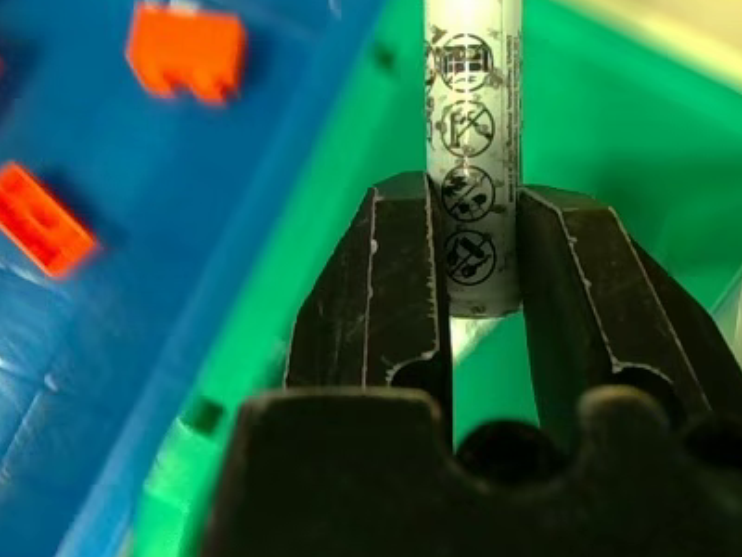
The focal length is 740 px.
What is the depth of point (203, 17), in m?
0.219
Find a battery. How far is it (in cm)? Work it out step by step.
Pixel: (472, 134)
Edges: (425, 148), (520, 148)
Size in pixels = 520 - 425 = 95 px
Actual size ≈ 1.3 cm
Depth = focal length × actual size / size in pixels = 740 × 1.3 / 95 = 10.1 cm
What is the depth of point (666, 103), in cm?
17.2
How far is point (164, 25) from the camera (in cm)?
21.7
